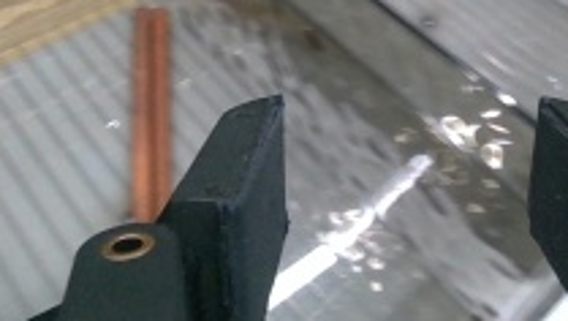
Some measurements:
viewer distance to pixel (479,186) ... 20 cm
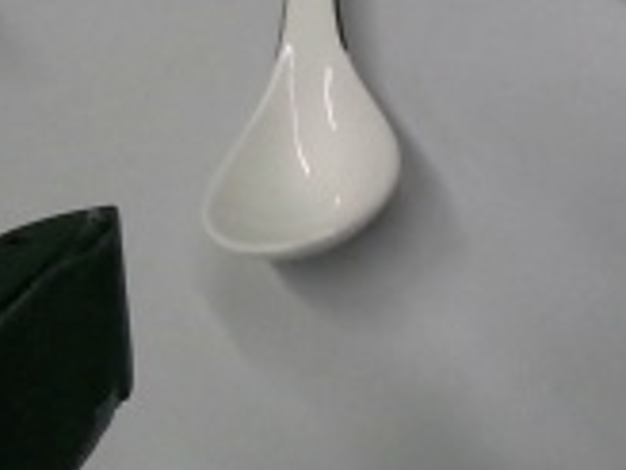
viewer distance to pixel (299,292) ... 18 cm
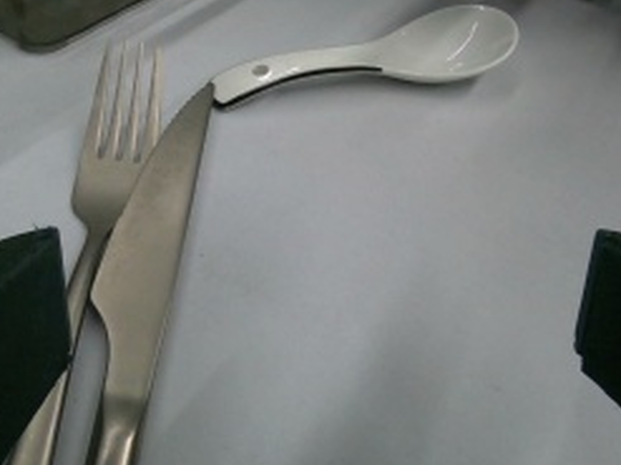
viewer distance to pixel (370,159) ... 20 cm
